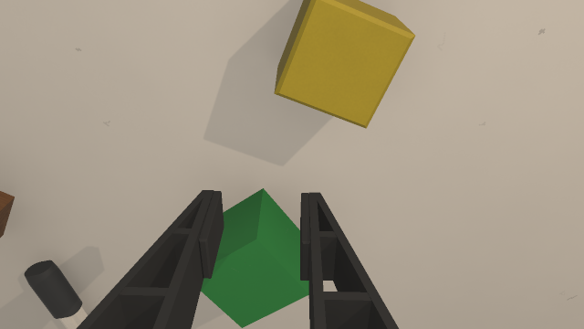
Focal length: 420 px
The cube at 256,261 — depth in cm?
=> 18.7
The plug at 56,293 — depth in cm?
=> 23.7
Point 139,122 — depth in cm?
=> 19.8
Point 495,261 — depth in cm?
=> 23.8
